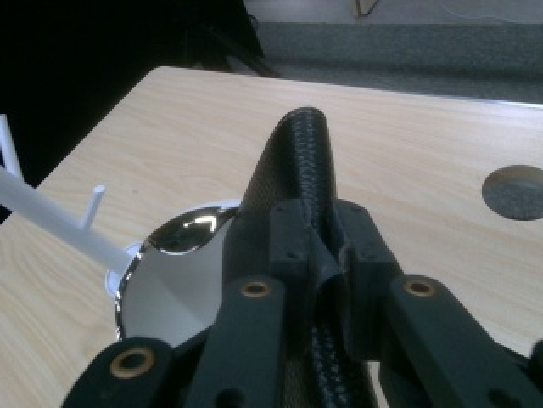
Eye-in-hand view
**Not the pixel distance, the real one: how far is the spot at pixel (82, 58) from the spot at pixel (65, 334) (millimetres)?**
899

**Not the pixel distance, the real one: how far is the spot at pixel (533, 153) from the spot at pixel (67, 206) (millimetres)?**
508

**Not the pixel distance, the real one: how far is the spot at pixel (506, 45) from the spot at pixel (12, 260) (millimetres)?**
1437

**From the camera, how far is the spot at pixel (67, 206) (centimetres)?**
47.8

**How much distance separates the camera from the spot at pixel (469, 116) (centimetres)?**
32.2

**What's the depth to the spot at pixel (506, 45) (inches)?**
46.6

